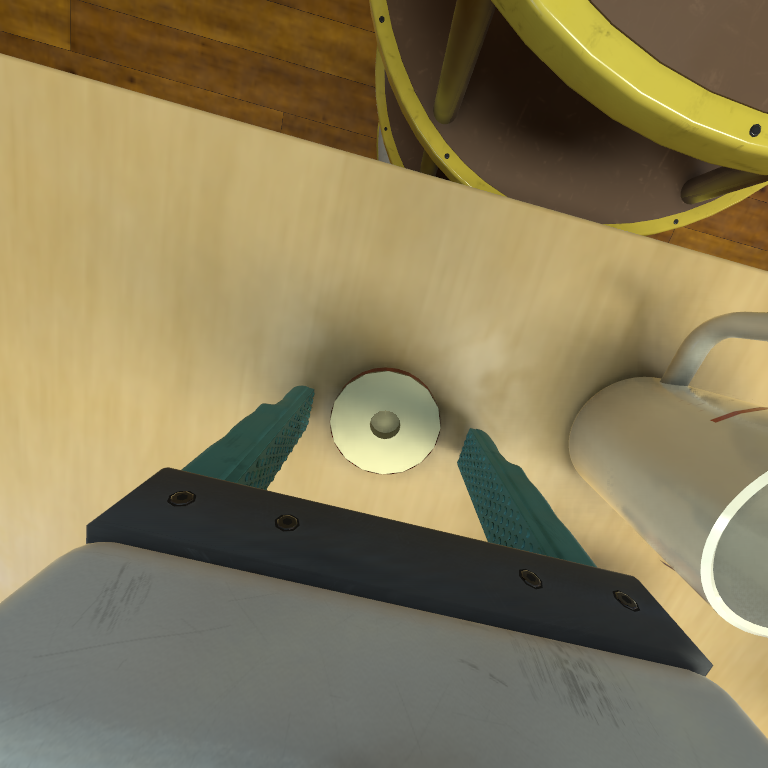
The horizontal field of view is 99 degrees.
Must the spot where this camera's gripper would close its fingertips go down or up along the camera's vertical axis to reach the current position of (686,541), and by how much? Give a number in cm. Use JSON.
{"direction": "down", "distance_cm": 3.1}

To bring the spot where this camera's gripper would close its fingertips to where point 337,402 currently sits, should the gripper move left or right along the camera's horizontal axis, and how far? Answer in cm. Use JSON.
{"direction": "left", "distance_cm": 2.9}

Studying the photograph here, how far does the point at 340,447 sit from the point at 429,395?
0.06 m

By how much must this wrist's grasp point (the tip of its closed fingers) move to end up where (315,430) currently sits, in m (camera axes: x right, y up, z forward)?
(-0.044, -0.004, 0.015)

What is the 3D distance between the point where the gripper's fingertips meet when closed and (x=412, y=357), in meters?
0.04

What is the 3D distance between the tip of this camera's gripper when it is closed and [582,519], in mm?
145

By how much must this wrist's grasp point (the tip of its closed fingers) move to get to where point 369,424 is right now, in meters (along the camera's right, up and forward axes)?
(-0.011, 0.001, 0.004)

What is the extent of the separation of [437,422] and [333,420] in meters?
0.06

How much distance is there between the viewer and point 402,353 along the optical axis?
186 mm

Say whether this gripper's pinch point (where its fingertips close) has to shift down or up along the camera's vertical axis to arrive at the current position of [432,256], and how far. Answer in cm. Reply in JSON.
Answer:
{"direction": "up", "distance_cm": 9.2}

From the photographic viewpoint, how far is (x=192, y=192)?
6.55 inches

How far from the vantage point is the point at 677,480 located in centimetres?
12.1

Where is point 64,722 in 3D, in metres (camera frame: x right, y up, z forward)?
(-0.031, -0.032, 0.031)

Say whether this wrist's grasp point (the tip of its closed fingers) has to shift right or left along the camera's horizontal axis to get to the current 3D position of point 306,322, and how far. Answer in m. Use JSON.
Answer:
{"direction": "left", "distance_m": 0.046}

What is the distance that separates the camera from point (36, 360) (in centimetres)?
19.1

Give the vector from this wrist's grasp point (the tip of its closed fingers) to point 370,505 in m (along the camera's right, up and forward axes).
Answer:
(-0.011, -0.055, 0.028)

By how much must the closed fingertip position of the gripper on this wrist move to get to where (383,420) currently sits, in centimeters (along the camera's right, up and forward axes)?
(-0.2, 0.2, 1.2)

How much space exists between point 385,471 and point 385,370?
6.2 cm

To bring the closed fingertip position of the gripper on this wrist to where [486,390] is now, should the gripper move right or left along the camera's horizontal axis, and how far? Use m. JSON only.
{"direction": "right", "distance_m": 0.058}

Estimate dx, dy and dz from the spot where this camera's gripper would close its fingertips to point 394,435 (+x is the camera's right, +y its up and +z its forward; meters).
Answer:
(0.004, -0.006, 0.006)
